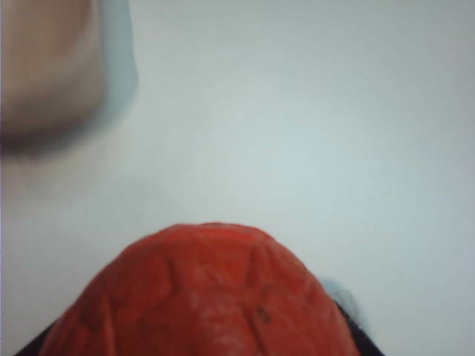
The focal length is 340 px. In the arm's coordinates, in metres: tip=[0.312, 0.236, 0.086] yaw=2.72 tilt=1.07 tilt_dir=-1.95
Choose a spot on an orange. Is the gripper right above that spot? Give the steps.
Orange: pixel (201, 297)
Going straight down, the gripper lands at: (210, 308)
Gap right in the picture ≈ 0.003 m
Gap up in the picture ≈ -0.002 m
Picture right, in the arm's axes = (cos(yaw), sin(yaw)) = (cos(2.72), sin(2.72)) = (-0.912, 0.409)
Picture up, in the arm's axes = (-sin(yaw), cos(yaw)) = (-0.409, -0.912)
Move = gap right * picture right + gap up * picture up = 0.003 * (-0.912, 0.409) + (-0.002) * (-0.409, -0.912) = (-0.002, 0.003) m
Goal = tip + move = (0.312, 0.236) + (-0.002, 0.003) = (0.310, 0.239) m
Distance to move = sqrt((-0.002)^2 + 0.003^2) = 0.004 m
Lined up (within 0.02 m)? 0.004 < 0.02, so yes
